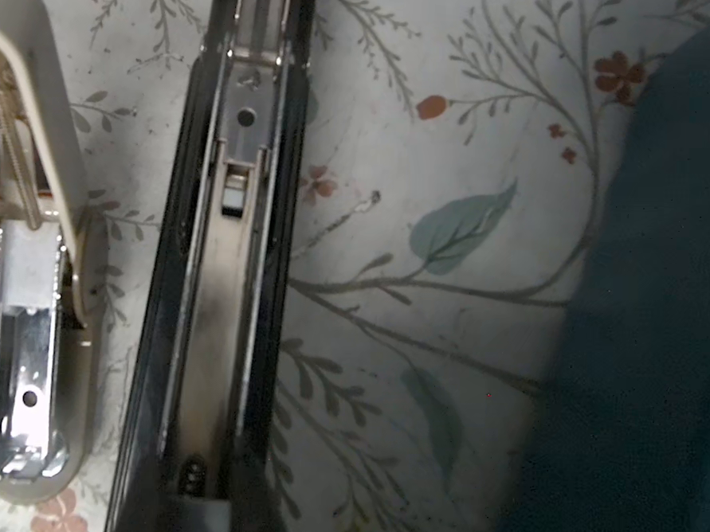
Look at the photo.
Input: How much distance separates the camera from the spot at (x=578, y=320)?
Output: around 5.8 in
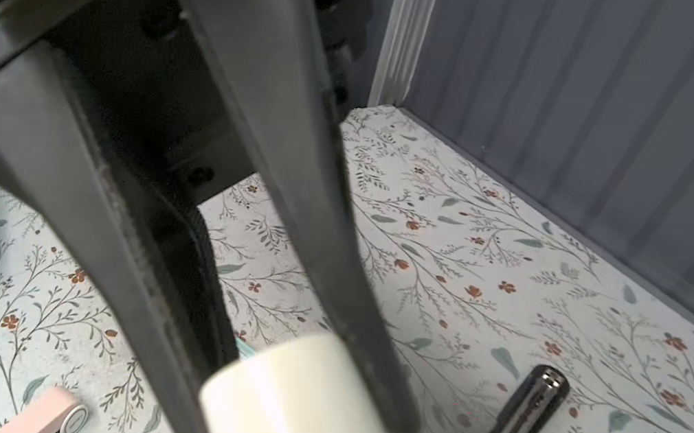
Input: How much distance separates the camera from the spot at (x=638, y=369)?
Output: around 20.4 in
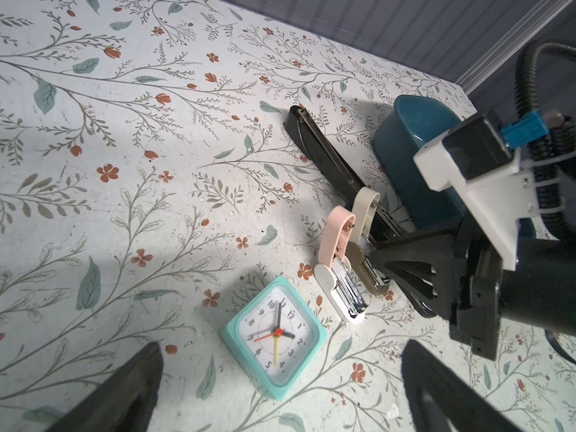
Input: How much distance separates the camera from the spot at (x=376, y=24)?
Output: around 21.5 in
